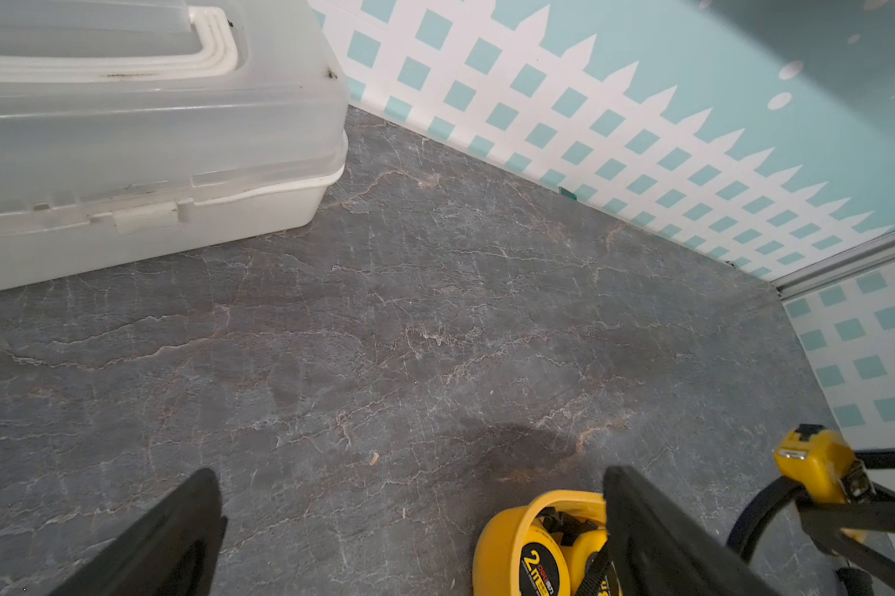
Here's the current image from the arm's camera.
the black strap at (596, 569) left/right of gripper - Right
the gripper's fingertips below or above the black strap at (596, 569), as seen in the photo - Above
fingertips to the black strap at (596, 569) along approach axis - 8.8 centimetres
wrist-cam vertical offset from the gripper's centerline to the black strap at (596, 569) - Down: 20.0 centimetres
